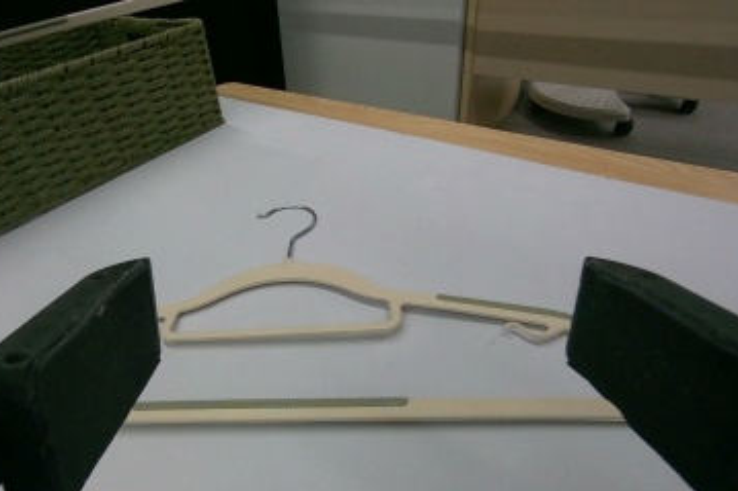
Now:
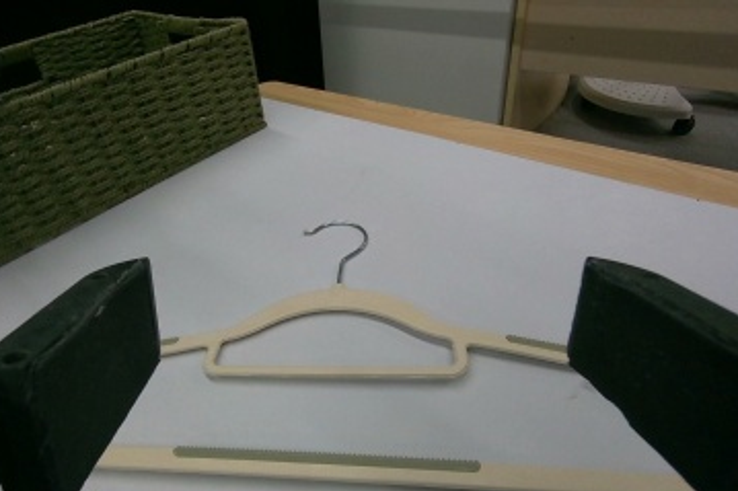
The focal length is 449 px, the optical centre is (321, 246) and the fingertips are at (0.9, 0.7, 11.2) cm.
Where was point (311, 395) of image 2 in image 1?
[260, 353]
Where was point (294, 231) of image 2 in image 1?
[248, 215]
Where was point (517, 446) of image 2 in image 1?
[441, 384]
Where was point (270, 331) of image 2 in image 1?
[223, 302]
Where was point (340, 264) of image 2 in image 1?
[290, 242]
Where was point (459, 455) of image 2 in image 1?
[391, 393]
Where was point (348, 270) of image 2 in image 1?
[297, 246]
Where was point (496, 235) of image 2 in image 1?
[434, 212]
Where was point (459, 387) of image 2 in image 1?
[393, 339]
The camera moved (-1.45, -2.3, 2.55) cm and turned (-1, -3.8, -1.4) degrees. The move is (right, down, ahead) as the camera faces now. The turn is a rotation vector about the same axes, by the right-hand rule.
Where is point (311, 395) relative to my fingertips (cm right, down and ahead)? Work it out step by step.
In image 1: (260, 353)
Lens distortion: small
Without the rotation = (260, 353) rotated by (1, 3.8, 1.4) degrees = (288, 343)
Parallax in y = 343 − 395 = -52 px
Pixels from centre = 343 − 246 = 97 px
Depth = (focal length × move down − pixels from centre × move ahead) ÷ parallax = (449 × (-2.3) − 97 × 2.55) ÷ (-52) = (-1032.7 − 247.35) ÷ (-52) = -1280.05 ÷ (-52) = 24.6 cm
Right of the camera = (x − centre x) × depth ÷ focal length = (311 − 321) × 24.6 ÷ 449 = -0.5 cm
Down from the camera = (y − centre y) × depth ÷ focal length = (395 − 246) × 24.6 ÷ 449 = 8.2 cm
Offset = (right, down, depth) − fingertips = (-0.5, 8.2, 24.6) − (0.9, 0.7, 11.2) = (-1.4, 7.5, 13.4) cm
Would the fingertips close on that exact spot? no
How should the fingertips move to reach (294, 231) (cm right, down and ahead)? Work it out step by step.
In image 1: (248, 215)
Lens distortion: small
Without the rotation = (248, 215) rotated by (1, 3.8, 1.4) degrees = (279, 206)
Parallax in y = 206 − 231 = -25 px
Pixels from centre = 206 − 246 = -40 px
Depth = (focal length × move down − pixels from centre × move ahead) ÷ parallax = (449 × (-2.3) − (-40) × 2.55) ÷ (-25) = (-1032.7 − (-102)) ÷ (-25) = -930.7 ÷ (-25) = 37.2 cm
Right of the camera = (x − centre x) × depth ÷ focal length = (294 − 321) × 37.2 ÷ 449 = -2.2 cm
Down from the camera = (y − centre y) × depth ÷ focal length = (231 − 246) × 37.2 ÷ 449 = -1.2 cm
Offset = (right, down, depth) − fingertips = (-2.2, -1.2, 37.2) − (0.9, 0.7, 11.2) = (-3.1, -1.9, 26.0) cm
Would the fingertips close on that exact spot? no
